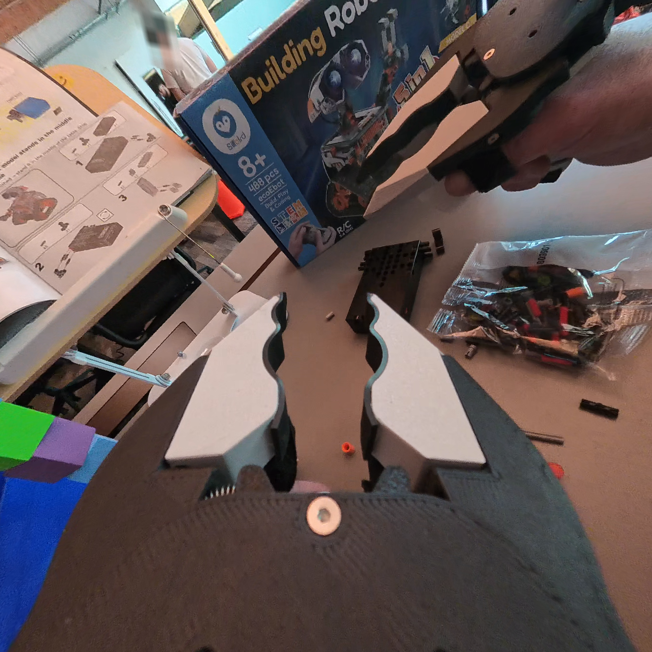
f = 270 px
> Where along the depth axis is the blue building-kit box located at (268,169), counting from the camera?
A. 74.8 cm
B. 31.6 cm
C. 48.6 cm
B. 31.6 cm
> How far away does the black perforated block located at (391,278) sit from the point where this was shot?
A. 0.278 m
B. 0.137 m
A. 0.278 m
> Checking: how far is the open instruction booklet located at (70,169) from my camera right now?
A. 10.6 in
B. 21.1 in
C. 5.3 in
A. 10.6 in
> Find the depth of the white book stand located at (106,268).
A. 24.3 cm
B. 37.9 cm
A. 24.3 cm
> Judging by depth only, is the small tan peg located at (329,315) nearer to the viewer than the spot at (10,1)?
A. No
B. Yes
B. Yes
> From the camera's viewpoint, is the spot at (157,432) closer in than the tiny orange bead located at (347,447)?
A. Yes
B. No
A. Yes
